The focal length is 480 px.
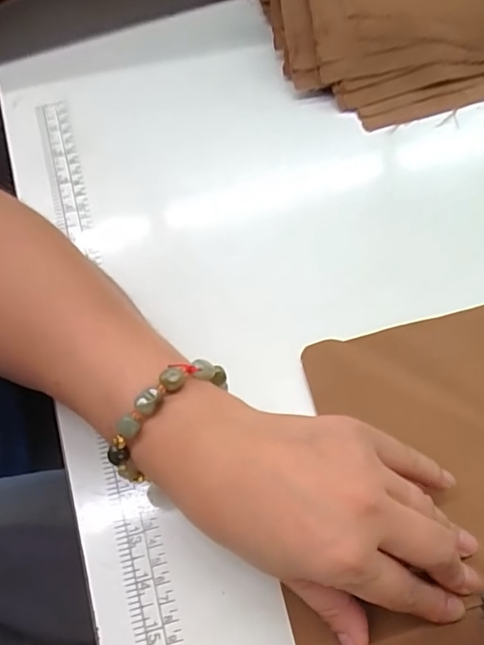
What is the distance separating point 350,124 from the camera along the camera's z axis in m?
0.41

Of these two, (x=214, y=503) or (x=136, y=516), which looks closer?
(x=214, y=503)

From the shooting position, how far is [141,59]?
1.496 ft

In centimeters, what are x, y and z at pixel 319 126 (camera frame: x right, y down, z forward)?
(6.1, -12.9, 41.8)

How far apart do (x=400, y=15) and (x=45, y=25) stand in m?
0.25

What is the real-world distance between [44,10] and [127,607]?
1.370 feet

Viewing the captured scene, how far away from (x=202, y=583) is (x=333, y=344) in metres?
0.16

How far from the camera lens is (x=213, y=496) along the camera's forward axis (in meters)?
0.20

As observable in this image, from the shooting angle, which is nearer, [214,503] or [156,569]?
[214,503]

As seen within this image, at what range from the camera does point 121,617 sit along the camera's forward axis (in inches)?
8.53

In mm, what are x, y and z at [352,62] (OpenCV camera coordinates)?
(81, -164, 404)

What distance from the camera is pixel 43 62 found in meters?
0.46

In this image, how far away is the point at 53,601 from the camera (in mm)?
316

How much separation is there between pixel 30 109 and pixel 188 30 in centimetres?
13.9

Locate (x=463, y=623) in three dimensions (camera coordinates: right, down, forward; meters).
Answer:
(0.110, 0.149, 0.197)

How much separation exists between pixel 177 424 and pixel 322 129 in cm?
28.8

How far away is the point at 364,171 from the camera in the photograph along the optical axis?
1.411 feet

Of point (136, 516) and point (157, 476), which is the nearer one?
point (157, 476)

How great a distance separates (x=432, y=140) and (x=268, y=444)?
298 millimetres

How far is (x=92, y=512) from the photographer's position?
0.25 meters

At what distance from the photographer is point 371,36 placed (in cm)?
40.2
